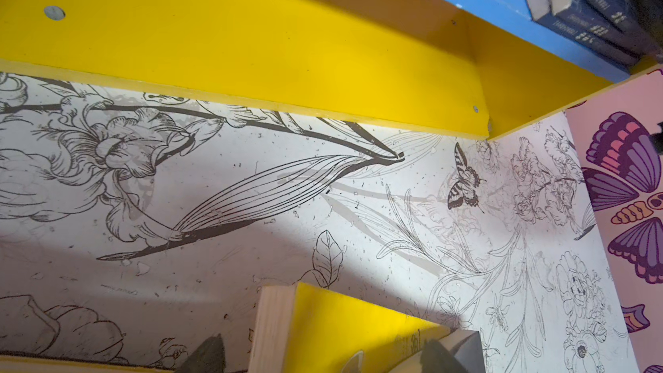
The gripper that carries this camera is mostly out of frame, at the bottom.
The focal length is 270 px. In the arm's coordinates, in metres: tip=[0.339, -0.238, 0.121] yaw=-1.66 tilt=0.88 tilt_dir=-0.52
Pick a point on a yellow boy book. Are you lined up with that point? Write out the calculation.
Yellow boy book: pixel (330, 340)
Spot straight below the gripper: (297, 346)
Error right in the image ≈ 0.020 m
Error up in the image ≈ 0.000 m
Image right, in the arm's axes = (cos(yaw), sin(yaw)) = (cos(-1.66), sin(-1.66)) = (-0.089, -0.996)
Image up, in the arm's axes = (-sin(yaw), cos(yaw)) = (0.996, -0.089)
Move = error right · image right + error up · image up = 0.020 · (-0.089, -0.996) + 0.000 · (0.996, -0.089) = (-0.002, -0.020) m
New position = tip + move = (0.339, -0.238) + (-0.002, -0.020) = (0.337, -0.258) m
Distance to move = √((-0.002)² + (-0.020)²) = 0.02010 m
Lined up (within 0.02 m)? 0.02010 ≥ 0.02, so no
